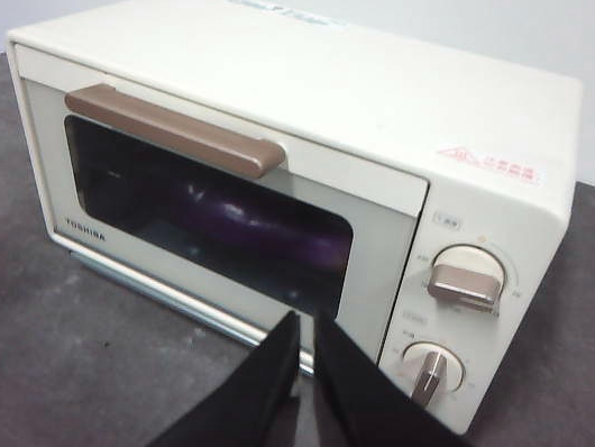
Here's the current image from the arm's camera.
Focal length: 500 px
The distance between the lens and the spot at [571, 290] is 50.2 cm.
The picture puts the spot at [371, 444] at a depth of 6.9 cm.
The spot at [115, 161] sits 35.6 cm from the camera.
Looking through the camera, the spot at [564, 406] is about 39.2 cm away.
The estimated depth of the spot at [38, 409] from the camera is 34.5 cm.
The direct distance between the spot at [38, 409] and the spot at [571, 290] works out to 47.3 cm.
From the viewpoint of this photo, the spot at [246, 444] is 7.0 cm away.
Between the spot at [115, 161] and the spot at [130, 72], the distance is 7.5 cm.
